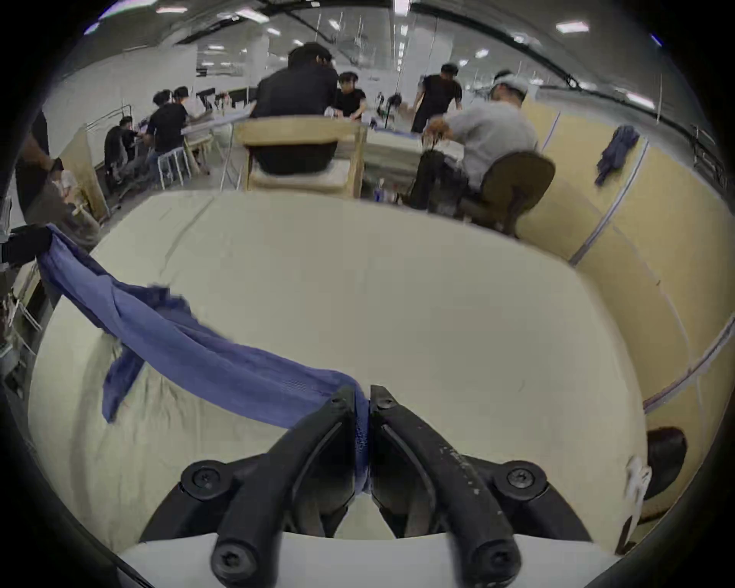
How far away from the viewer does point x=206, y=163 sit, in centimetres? 212.5 cm
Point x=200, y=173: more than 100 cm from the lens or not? yes
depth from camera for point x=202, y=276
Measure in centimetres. 34.1 cm
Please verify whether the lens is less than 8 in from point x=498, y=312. no
